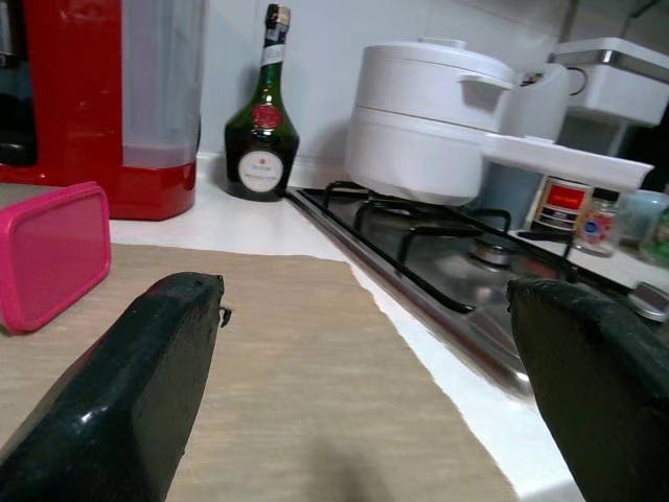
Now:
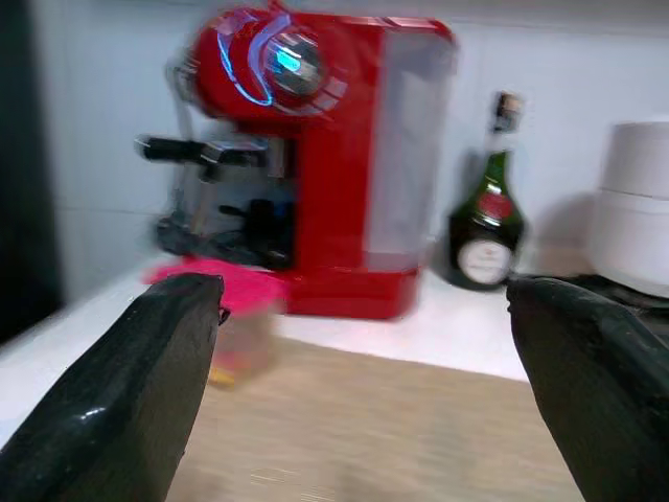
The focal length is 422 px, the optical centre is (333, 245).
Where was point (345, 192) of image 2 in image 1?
[93, 75]
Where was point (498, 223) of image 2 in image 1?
[270, 132]
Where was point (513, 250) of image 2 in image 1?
[288, 164]
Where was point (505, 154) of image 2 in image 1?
[276, 66]
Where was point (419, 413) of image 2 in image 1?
hidden
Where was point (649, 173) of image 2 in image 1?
[385, 90]
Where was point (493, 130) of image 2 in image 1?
[266, 41]
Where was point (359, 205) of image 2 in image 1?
[111, 91]
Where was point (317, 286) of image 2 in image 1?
[68, 181]
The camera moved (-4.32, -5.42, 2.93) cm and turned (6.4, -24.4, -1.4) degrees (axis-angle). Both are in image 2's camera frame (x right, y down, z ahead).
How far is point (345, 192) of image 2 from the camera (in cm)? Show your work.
Match in image 1: (93, 75)
Lens distortion: small
With the camera's turn undone = (93, 75) rotated by (-6.4, 24.4, 1.4) degrees = (302, 142)
Shift in y = 142 - 192 = -50 px
Pixels from centre = 142 - 245 = -103 px
Depth = (focal length * move down - pixels from centre * move ahead) / shift = (422 * (-5.42) - (-103) * 2.93) / (-50) = (-2287.24 - (-301.79)) / (-50) = -1985.45 / (-50) = 39.7 cm
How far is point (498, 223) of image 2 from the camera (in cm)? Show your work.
Match in image 1: (270, 132)
Lens distortion: small
With the camera's turn undone = (270, 132) rotated by (-6.4, 24.4, 1.4) degrees = (455, 180)
Shift in x = 455 - 498 = -43 px
Pixels from centre = 455 - 333 = 122 px
Depth = (focal length * move right - pixels from centre * move ahead) / shift = (422 * (-4.32) - 122 * 2.93) / (-43) = (-1823.04 - 357.46) / (-43) = -2180.5 / (-43) = 50.7 cm
